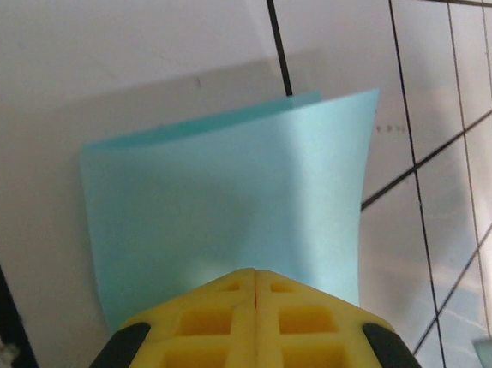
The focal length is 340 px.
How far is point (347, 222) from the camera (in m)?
0.15
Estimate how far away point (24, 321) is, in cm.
6.9
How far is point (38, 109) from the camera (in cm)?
7.2
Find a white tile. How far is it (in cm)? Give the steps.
Position in the image: (422, 20)
Endpoints: (419, 1), (439, 146)
Apparent span = sqrt((439 - 419)^2 + (146 - 1)^2) = 146 px
Actual span: about 9.5 cm
Depth = focal length * actual span / apparent span = 340 * 9.5 / 146 = 22.1 cm
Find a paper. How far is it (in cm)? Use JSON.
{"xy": [193, 201], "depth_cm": 9.7}
